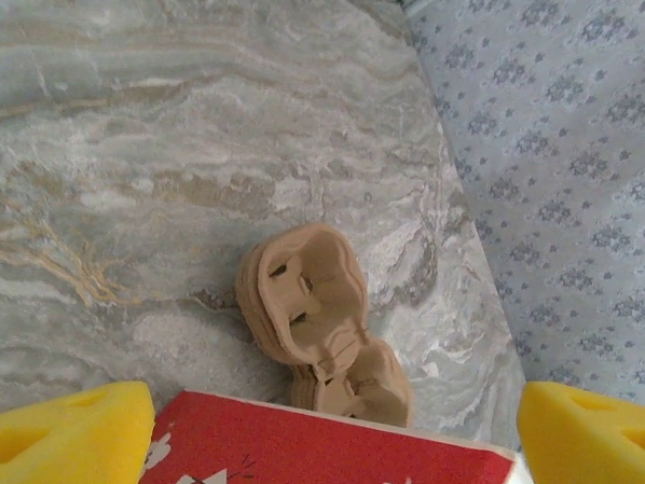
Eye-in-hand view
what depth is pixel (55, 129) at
30 cm
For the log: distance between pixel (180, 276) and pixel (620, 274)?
64 cm
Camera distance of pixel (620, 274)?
63 cm
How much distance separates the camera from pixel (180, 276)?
34 cm
